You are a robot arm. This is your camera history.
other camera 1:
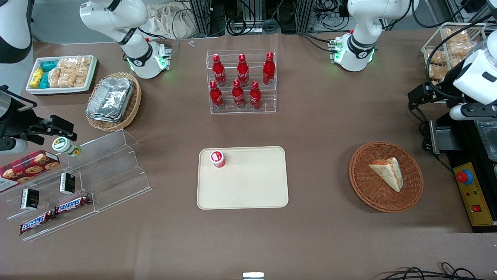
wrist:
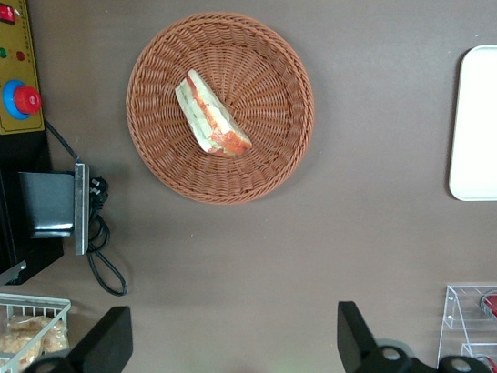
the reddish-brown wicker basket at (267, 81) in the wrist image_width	29.7cm.
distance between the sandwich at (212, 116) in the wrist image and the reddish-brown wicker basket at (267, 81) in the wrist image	12.7cm.
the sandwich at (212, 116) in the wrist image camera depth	51.4cm.
